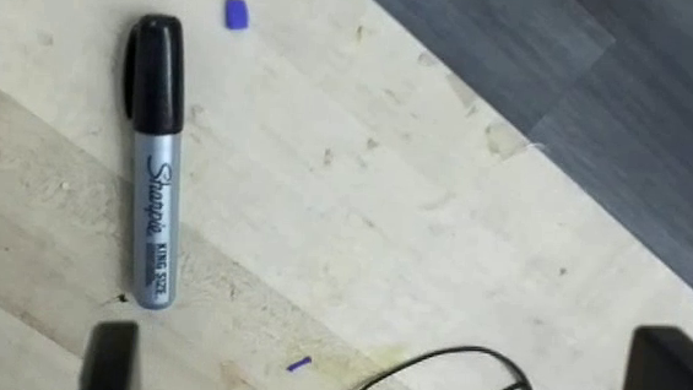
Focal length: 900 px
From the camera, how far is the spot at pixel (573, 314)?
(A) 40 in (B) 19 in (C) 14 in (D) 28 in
B
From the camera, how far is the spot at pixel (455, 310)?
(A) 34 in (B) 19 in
B
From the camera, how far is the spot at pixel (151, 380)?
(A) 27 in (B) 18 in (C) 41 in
B
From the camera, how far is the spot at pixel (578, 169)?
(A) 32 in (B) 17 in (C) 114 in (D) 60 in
D
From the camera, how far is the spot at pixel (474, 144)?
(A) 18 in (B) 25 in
A
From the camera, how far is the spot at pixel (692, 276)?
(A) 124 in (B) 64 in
B
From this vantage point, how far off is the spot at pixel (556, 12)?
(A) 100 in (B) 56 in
B
